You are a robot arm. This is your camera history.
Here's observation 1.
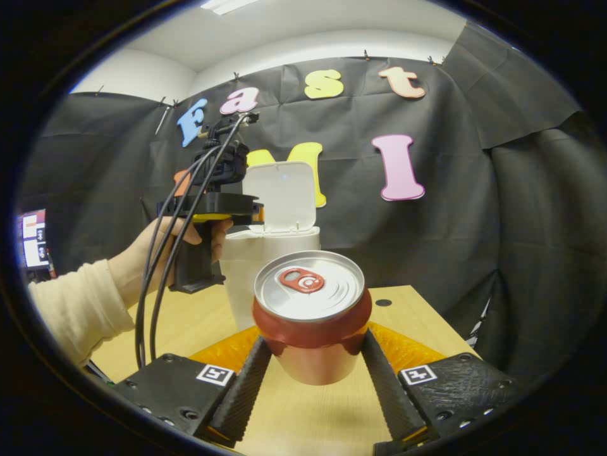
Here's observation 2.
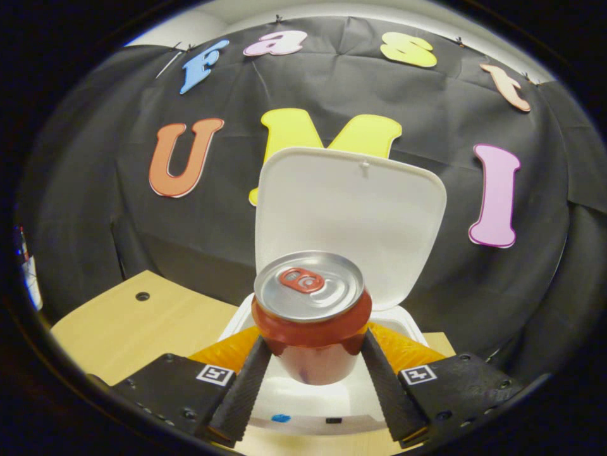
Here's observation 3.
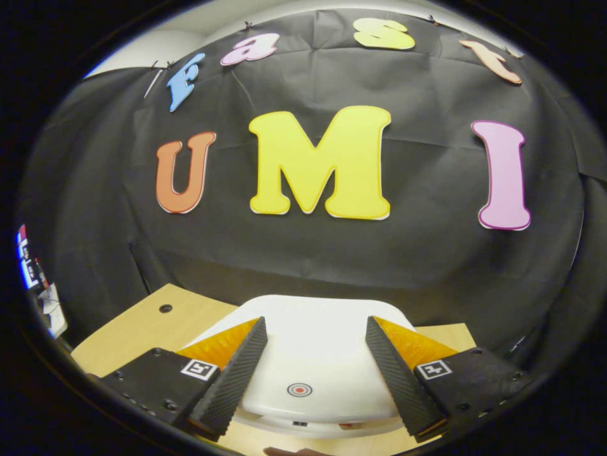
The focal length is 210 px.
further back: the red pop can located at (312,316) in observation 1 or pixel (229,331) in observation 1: pixel (229,331) in observation 1
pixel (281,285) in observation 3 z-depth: 0.536 meters
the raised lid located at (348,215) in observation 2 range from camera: 0.187 meters
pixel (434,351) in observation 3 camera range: 0.074 meters
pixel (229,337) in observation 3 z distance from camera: 0.112 meters
